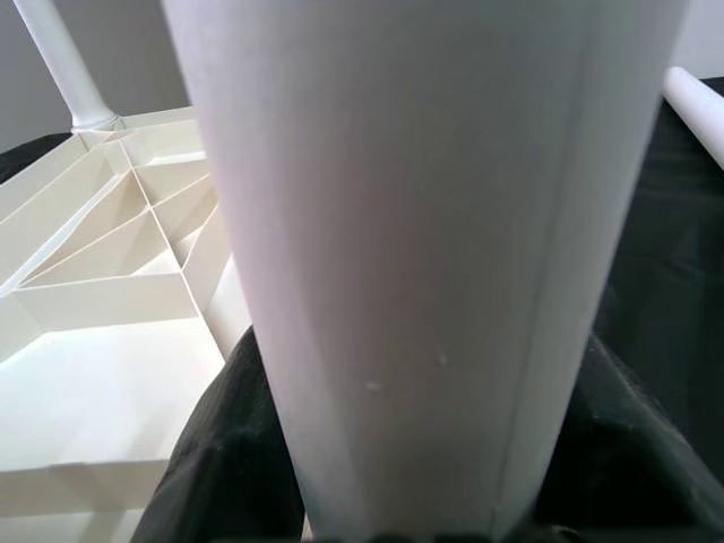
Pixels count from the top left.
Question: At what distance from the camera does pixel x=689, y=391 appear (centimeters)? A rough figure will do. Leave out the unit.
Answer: 17

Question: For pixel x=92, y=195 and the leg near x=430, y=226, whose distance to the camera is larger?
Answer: pixel x=92, y=195

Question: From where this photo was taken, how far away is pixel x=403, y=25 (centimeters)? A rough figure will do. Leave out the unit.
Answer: 4

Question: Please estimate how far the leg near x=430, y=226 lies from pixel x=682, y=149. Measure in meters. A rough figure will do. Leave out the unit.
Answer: 0.40

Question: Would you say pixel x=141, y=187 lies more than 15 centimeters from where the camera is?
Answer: Yep

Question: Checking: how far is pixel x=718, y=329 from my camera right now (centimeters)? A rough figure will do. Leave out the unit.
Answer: 20

